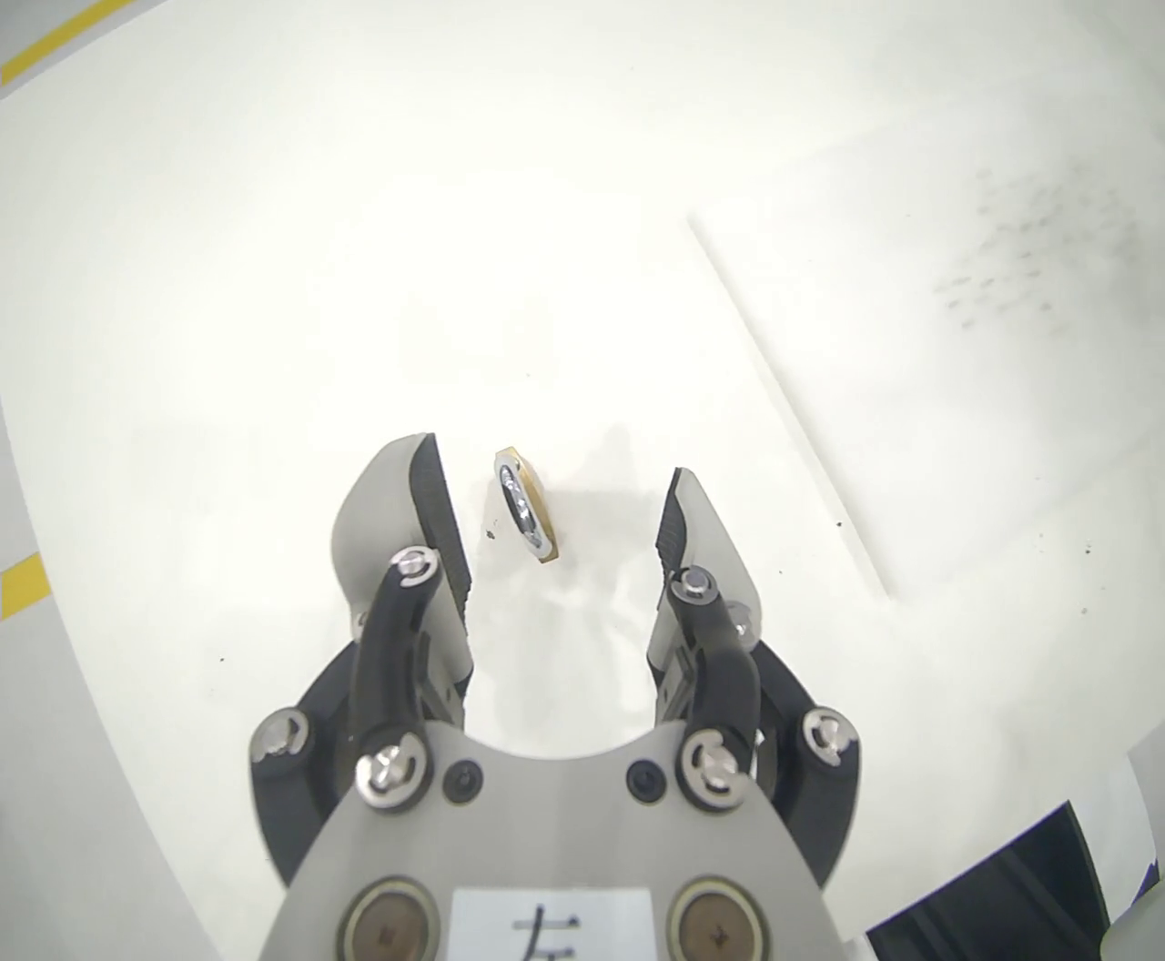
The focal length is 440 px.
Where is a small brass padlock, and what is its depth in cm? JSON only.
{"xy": [525, 519], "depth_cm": 16.8}
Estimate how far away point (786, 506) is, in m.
0.19
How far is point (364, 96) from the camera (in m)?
0.21
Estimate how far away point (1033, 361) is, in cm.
19.3
